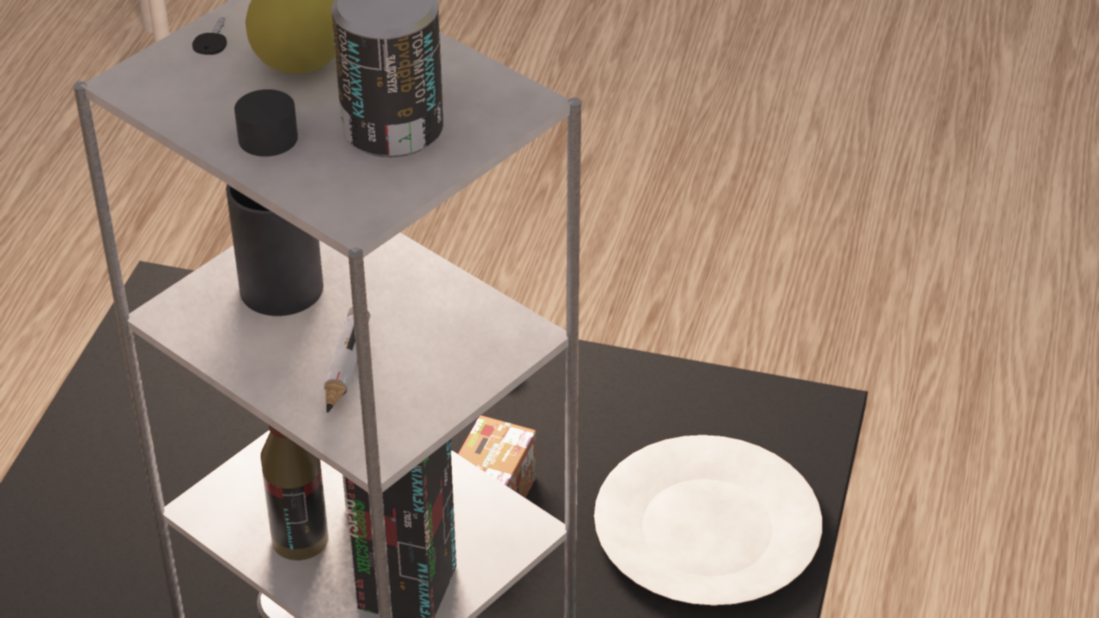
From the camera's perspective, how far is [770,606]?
6.939 feet

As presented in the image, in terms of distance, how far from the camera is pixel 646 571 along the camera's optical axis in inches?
83.94

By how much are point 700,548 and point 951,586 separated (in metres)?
1.030

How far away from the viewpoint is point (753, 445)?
225.6 cm

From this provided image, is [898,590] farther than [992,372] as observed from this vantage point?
No

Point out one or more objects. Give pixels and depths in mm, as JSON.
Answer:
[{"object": "marker", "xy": [342, 363], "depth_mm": 1657}, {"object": "bottle", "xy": [294, 498], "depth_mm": 1786}]

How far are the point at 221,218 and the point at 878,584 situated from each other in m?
1.360

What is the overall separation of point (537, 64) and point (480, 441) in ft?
6.465

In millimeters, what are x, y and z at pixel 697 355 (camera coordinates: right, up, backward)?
(244, -77, -3452)

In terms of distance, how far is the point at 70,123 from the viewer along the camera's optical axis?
3921mm

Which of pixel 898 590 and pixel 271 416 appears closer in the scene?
pixel 271 416

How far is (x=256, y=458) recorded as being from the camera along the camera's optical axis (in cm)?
193.1

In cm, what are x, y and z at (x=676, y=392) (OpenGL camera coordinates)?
(14.1, -9.3, -234.3)

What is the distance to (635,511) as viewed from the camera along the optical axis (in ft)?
7.222

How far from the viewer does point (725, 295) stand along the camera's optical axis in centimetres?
356.2

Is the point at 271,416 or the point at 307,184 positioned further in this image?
the point at 271,416

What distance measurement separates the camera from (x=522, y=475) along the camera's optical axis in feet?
7.187

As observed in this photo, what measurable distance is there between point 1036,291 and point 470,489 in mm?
1905
